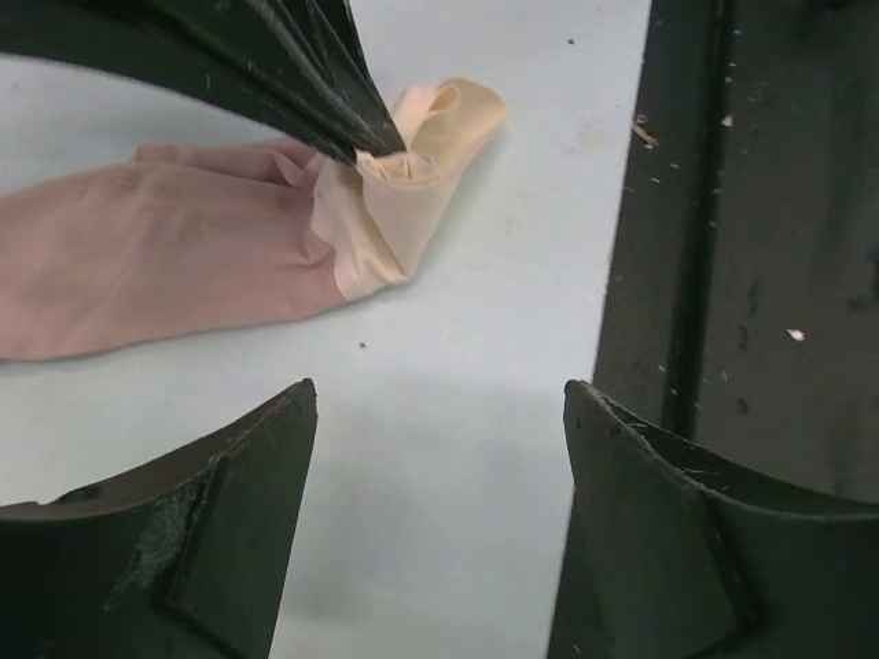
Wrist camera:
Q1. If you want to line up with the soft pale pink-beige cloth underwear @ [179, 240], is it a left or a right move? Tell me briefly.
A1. I'm going with left.

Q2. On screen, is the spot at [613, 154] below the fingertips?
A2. No.

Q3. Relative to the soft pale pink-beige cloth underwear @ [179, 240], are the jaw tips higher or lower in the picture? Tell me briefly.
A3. The jaw tips are lower in the picture.

